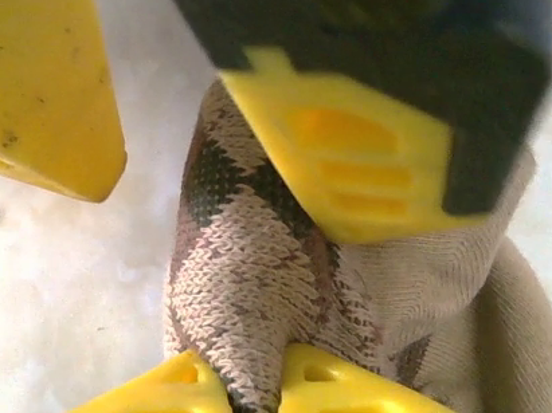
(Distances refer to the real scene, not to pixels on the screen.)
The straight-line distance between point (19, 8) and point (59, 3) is 9 mm.
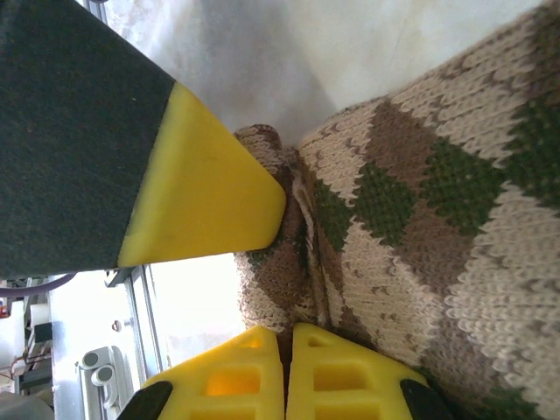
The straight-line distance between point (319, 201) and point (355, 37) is 46 mm.
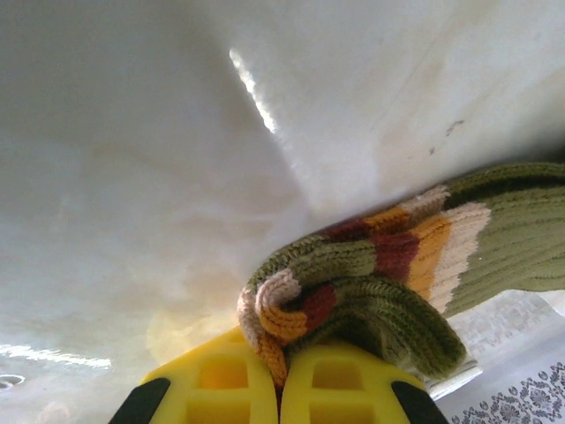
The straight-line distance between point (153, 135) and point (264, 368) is 49 mm.
